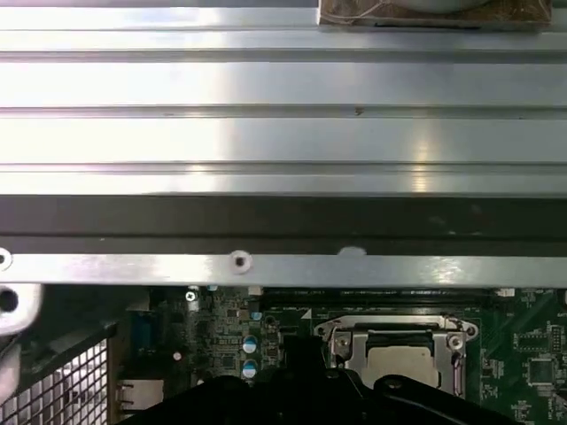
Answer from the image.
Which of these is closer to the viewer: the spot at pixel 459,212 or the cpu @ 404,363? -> The spot at pixel 459,212
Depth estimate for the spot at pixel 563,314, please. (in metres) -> 0.220 metres
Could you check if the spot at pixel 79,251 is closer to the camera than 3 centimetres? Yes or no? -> No
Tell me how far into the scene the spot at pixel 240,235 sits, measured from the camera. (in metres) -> 0.072 metres
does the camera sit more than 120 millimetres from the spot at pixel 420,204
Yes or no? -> No
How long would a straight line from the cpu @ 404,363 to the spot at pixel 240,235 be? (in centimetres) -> 18.3 centimetres
